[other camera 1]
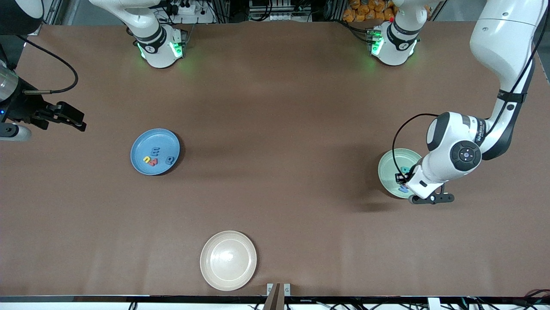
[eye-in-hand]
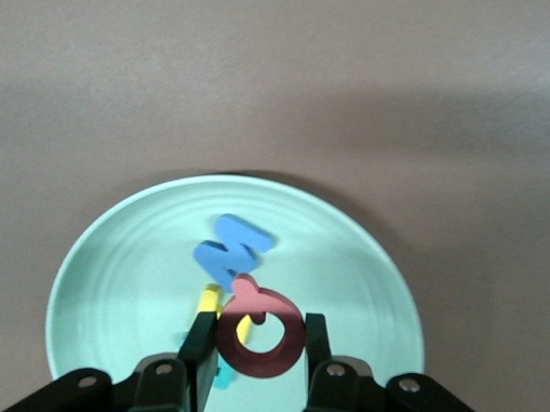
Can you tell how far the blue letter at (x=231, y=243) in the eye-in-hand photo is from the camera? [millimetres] 223 millimetres
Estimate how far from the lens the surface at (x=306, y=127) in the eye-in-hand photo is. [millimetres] 215 millimetres
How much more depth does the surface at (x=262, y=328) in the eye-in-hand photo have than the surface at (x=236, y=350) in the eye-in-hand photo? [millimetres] 88 millimetres
